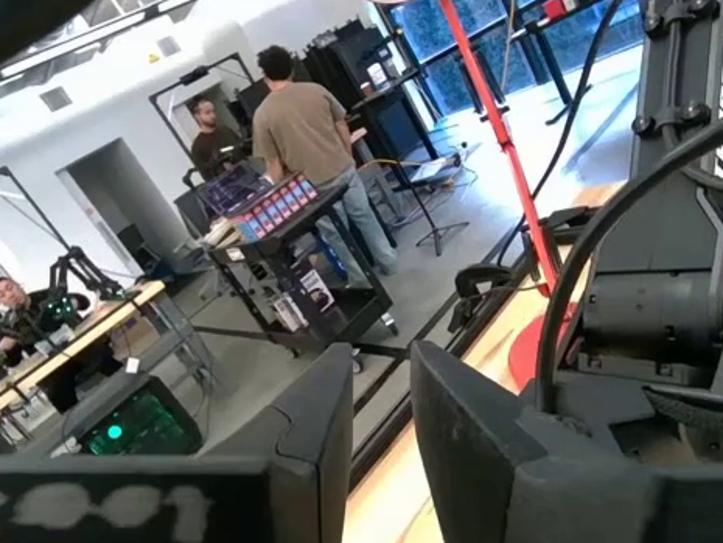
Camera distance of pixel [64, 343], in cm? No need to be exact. ~261 cm
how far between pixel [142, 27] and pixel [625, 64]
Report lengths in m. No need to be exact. ~4.41 m
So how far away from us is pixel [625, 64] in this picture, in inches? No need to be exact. ~175 in
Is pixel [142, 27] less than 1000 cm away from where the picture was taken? yes
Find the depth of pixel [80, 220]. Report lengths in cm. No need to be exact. ~458 cm
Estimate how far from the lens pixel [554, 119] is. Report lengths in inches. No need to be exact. ~171 in
